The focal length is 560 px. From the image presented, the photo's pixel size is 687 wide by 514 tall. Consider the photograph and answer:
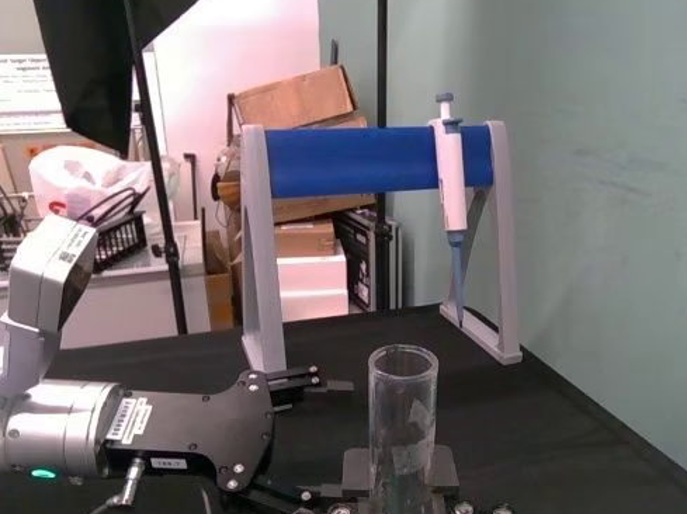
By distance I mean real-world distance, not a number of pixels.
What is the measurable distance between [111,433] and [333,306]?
4.871ft

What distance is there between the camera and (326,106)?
177.7 cm

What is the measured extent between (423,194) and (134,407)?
4.486 ft

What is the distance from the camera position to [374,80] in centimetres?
196.1

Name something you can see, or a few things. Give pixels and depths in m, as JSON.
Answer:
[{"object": "test tube", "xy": [402, 458], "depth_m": 0.145}, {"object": "pipette stand", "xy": [375, 156], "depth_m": 0.590}]

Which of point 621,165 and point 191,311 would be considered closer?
point 621,165

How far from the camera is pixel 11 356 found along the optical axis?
0.936 feet

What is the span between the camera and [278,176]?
1.834 ft

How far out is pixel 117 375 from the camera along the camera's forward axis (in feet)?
2.119

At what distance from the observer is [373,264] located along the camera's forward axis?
1.720 meters

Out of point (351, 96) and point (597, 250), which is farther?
point (351, 96)

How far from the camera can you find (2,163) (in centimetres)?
162.8

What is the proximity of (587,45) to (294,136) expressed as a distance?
62.7 centimetres

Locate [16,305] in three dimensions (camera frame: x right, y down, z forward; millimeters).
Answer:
(-148, 22, 254)

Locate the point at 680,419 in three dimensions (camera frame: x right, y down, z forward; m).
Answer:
(0.509, 0.245, 0.803)

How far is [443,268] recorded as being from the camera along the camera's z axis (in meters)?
1.570

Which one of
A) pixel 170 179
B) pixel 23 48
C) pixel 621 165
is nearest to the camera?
pixel 621 165

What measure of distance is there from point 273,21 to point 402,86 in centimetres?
119.6
